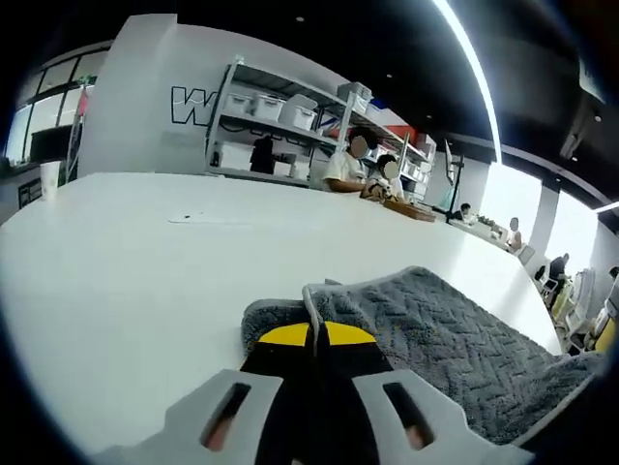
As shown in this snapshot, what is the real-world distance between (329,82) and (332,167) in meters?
2.142

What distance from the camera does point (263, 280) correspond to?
0.196 meters

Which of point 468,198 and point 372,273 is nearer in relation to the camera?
point 372,273

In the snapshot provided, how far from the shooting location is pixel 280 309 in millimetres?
125

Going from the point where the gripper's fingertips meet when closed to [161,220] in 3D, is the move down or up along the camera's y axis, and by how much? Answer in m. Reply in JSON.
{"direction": "up", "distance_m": 0.070}

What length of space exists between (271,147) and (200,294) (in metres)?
2.460

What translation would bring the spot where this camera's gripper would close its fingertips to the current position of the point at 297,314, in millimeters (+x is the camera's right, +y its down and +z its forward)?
(-7, 3, 0)

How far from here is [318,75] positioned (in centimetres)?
249.6

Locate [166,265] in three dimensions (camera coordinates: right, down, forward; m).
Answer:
(-0.148, 0.034, 0.166)

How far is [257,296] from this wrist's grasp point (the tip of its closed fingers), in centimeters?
6.4

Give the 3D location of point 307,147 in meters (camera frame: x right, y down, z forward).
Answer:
(-0.083, -1.293, 2.932)

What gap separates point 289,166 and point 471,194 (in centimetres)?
483.3

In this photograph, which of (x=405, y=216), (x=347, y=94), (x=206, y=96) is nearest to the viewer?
(x=405, y=216)

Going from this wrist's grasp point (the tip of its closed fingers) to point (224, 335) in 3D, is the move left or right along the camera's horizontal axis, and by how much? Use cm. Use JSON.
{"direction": "left", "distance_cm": 5.7}

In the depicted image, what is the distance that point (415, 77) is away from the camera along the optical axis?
2.179 m

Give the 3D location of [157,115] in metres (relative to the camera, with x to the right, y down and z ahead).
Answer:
(-1.815, -1.361, 1.559)

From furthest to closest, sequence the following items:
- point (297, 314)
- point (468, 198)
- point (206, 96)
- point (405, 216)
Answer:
point (468, 198) > point (206, 96) > point (405, 216) > point (297, 314)

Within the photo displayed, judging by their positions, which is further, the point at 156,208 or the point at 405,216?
the point at 405,216

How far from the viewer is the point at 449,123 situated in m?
3.269

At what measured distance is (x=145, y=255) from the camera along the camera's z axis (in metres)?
0.167

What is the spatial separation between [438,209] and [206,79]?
10.022ft

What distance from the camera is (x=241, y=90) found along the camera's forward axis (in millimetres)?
1989

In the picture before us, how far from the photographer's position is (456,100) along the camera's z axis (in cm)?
230.0

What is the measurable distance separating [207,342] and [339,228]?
0.396 metres

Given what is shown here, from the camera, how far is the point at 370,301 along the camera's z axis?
0.554ft

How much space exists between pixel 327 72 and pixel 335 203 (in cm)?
301.2

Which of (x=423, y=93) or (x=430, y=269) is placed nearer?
(x=430, y=269)
